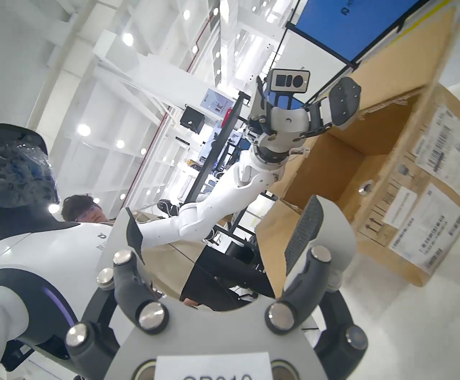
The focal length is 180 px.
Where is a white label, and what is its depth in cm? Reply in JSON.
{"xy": [404, 199], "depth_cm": 20.4}
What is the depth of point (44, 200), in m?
0.407
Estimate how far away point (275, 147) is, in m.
0.302
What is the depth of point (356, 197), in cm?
45.4
